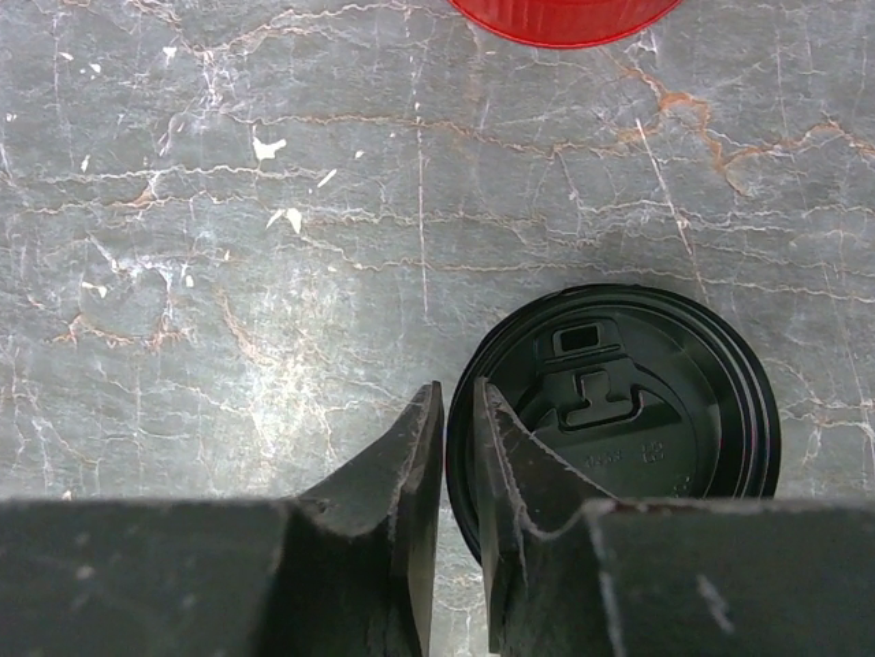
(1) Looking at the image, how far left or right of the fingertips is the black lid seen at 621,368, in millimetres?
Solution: Right: 47 millimetres
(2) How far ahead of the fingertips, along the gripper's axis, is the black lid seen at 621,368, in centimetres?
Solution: About 1.6 centimetres
